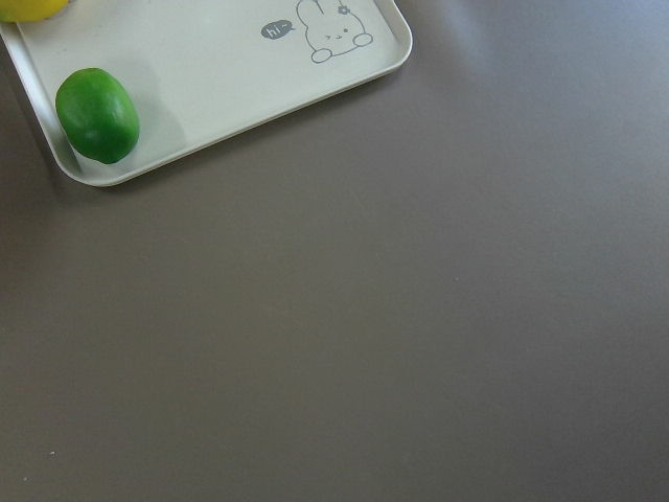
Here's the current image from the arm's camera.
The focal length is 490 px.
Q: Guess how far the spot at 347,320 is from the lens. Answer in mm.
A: 363
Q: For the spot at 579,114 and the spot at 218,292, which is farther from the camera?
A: spot at 579,114
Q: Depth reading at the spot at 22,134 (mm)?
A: 363
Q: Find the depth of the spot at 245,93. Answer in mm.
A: 388
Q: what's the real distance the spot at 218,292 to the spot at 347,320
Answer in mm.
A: 97
